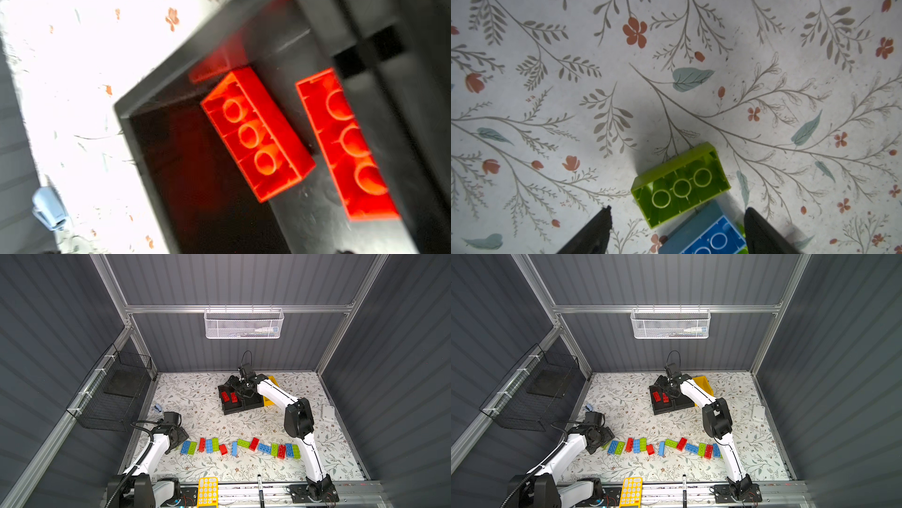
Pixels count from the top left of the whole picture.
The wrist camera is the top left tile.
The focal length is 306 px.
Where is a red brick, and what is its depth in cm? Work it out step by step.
Location: (257, 133)
Edge pixels: (228, 149), (283, 115)
Span in pixels = sqrt((283 - 228)^2 + (149 - 115)^2) = 65 px
Physical span ≈ 3.6 cm
Distance from the camera = focal length * physical span / span in pixels = 306 * 3.6 / 65 = 16.9 cm
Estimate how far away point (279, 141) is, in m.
0.162
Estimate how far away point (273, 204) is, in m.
0.200
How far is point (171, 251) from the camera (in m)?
0.156
